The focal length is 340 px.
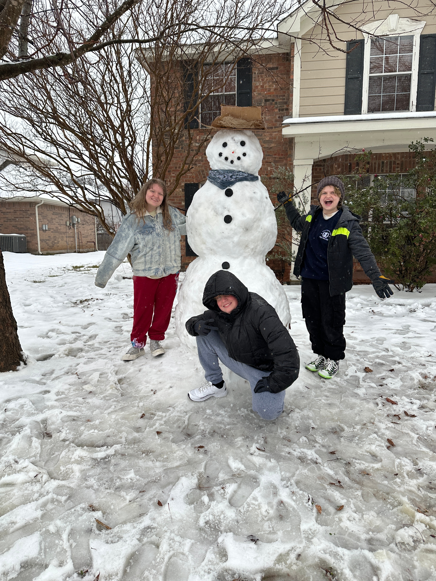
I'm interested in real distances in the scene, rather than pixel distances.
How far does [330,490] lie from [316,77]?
8.05 meters

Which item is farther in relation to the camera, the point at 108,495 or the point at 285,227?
the point at 285,227

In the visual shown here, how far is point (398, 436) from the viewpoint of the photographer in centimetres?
219

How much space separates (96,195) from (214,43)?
2.88 metres

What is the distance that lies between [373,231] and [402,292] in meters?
1.24

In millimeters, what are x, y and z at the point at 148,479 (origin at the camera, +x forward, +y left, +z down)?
(1824, 371, 1000)

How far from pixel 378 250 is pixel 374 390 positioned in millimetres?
4225

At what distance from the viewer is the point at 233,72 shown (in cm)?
796

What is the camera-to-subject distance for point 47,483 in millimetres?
1779

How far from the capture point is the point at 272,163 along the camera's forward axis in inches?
306

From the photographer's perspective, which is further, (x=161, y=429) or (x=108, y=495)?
(x=161, y=429)

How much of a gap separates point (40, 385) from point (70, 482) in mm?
1264

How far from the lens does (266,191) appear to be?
289 cm

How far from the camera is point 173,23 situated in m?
4.29

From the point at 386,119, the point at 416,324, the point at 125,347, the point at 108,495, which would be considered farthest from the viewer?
the point at 386,119

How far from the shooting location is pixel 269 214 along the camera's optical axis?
282 cm

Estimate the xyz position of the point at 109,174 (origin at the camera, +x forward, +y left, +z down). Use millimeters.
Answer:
(5559, 1752, -1873)

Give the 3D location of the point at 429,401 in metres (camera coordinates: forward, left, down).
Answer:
(2.60, -1.60, 0.84)

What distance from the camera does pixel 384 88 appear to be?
7.38 meters

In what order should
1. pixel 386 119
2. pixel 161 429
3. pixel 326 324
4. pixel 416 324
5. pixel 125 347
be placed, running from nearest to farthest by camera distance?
pixel 161 429 < pixel 326 324 < pixel 125 347 < pixel 416 324 < pixel 386 119

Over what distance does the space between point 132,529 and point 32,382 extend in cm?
182

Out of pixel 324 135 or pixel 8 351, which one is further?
pixel 324 135

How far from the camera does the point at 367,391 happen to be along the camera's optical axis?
9.07ft
